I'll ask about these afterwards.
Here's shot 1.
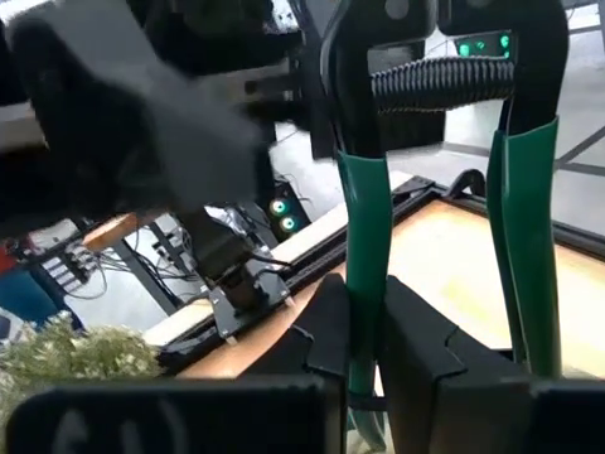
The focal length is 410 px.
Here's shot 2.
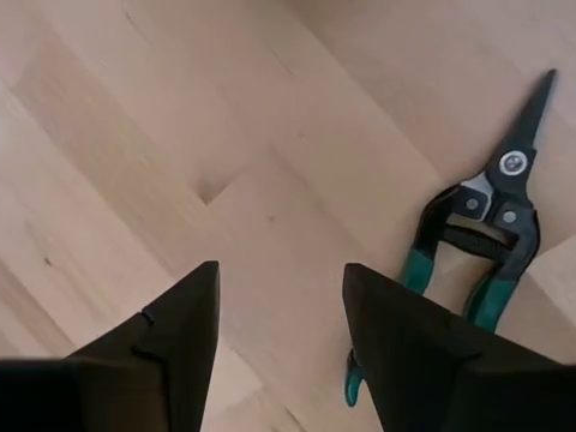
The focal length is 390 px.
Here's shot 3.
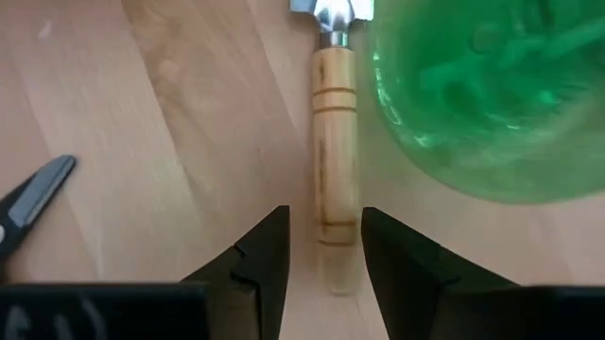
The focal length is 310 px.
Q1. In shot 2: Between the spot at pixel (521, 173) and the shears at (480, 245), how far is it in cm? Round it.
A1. 3

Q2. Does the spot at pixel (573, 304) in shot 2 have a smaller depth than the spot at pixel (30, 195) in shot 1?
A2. No

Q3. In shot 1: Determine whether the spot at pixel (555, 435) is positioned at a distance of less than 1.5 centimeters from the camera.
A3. No

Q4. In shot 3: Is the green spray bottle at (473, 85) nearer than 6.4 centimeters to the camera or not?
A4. No

